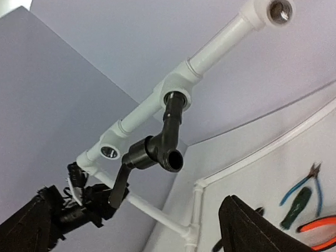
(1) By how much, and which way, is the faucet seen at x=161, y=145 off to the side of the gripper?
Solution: Lining my fingers up with the faucet seen at x=161, y=145 takes a sideways move of 0.024 m to the right.
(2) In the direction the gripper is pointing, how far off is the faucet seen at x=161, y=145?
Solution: The forward distance from the fingertips along the gripper's axis to the faucet seen at x=161, y=145 is 0.092 m.
